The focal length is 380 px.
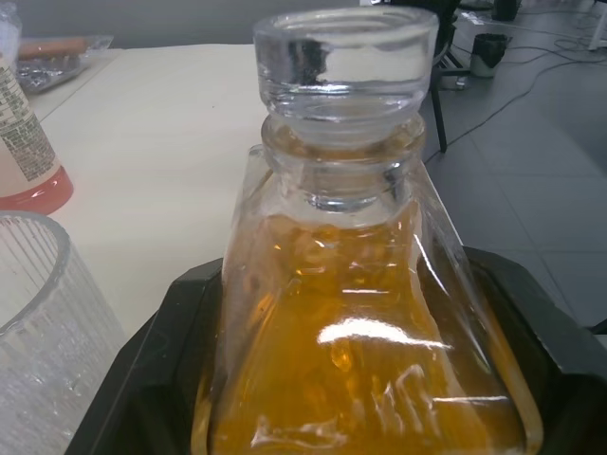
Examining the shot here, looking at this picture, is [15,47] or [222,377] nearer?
[222,377]

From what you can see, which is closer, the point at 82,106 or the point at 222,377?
the point at 222,377

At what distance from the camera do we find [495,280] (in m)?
0.071

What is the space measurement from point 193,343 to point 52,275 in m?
0.066

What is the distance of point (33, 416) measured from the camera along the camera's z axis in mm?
106

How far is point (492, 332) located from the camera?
0.066 m

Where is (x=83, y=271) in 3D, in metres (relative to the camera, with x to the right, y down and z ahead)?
(-0.069, 0.015, 0.119)

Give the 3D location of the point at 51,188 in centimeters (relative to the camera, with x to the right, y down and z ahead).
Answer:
(-18.5, -2.8, 27.7)

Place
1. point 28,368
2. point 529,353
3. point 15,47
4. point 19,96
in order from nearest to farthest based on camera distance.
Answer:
point 529,353 < point 28,368 < point 19,96 < point 15,47

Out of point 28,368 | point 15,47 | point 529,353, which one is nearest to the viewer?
point 529,353

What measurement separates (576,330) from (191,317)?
6.4cm

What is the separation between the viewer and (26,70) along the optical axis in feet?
1.454

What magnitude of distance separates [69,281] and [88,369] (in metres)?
0.032

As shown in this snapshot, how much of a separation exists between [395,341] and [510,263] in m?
0.030

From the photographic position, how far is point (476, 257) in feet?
0.255

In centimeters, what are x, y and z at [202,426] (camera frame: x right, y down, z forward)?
(-1.6, 3.3, 6.1)

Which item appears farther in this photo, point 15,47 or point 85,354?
point 15,47

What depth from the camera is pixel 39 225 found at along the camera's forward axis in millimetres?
127

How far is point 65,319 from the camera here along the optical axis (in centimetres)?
10.7

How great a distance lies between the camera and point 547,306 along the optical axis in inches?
2.52

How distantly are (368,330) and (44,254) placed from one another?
0.122 m

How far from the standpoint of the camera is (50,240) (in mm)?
127
